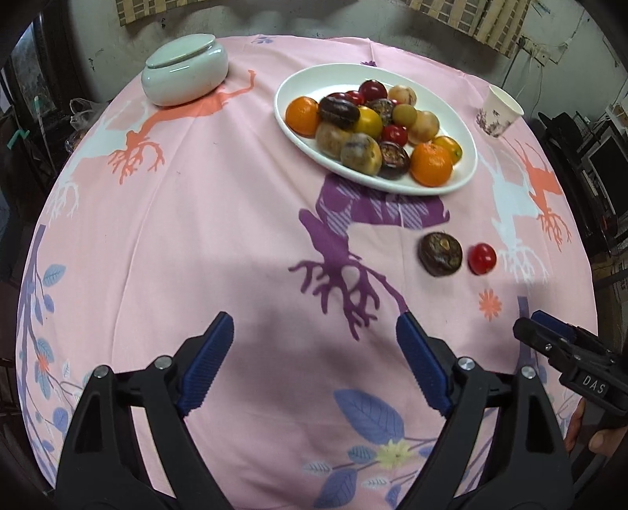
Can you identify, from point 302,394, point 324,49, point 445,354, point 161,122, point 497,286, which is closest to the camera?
point 445,354

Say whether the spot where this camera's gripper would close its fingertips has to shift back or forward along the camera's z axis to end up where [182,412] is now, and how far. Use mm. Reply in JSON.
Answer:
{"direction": "back", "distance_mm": 76}

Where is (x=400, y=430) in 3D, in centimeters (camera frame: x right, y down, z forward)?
(7.0, 14.7, 14.6)

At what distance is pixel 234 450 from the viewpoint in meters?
0.13

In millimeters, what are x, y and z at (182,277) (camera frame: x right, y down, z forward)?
(-109, 23, 179)

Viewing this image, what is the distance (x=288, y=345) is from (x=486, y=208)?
0.27 metres

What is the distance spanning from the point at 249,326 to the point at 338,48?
50.6 cm

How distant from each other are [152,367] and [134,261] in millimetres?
158

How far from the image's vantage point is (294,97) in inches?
10.04

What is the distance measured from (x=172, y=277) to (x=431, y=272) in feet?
0.73

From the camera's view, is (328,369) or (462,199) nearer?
(328,369)

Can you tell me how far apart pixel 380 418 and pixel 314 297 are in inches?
4.51

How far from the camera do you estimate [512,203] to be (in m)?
0.25

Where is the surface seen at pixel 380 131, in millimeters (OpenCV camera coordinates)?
(71, -125, 227)

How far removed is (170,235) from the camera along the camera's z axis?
0.625 feet

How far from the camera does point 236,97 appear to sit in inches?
10.63

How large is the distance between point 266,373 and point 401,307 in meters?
0.12

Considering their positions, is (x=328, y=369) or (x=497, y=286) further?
(x=497, y=286)

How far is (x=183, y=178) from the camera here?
214mm

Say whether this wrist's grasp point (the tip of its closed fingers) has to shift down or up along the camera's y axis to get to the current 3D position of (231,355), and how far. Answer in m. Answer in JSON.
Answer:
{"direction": "down", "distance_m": 0.045}

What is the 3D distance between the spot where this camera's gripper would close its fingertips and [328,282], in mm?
62

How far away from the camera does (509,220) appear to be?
0.24m

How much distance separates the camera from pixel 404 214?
22.1 centimetres

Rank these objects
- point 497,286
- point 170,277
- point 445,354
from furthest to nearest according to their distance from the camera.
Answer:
point 497,286
point 170,277
point 445,354

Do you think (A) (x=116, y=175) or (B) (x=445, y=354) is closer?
(B) (x=445, y=354)

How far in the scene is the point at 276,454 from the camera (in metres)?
0.13

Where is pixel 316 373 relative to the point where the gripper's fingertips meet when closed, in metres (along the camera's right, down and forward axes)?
(0.002, 0.057, 0.033)
